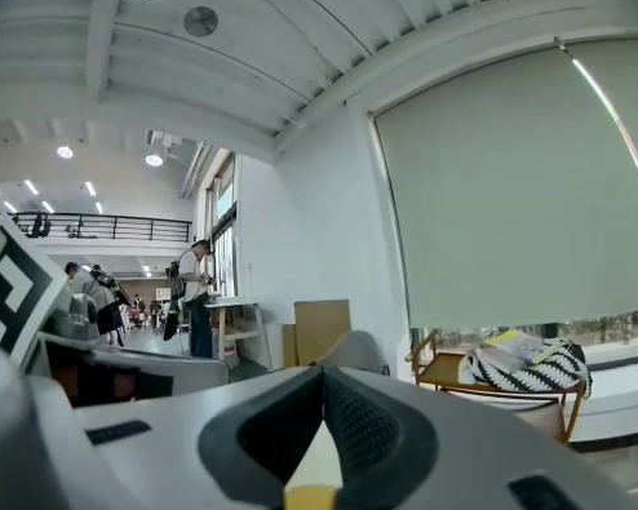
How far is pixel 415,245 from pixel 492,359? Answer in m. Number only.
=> 0.87
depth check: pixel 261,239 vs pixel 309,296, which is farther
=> pixel 261,239
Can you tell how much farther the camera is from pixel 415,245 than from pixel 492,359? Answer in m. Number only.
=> 0.75
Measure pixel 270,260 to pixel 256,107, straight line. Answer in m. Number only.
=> 1.63
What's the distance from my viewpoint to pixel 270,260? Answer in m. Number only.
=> 2.20
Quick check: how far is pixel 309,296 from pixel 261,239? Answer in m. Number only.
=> 1.09
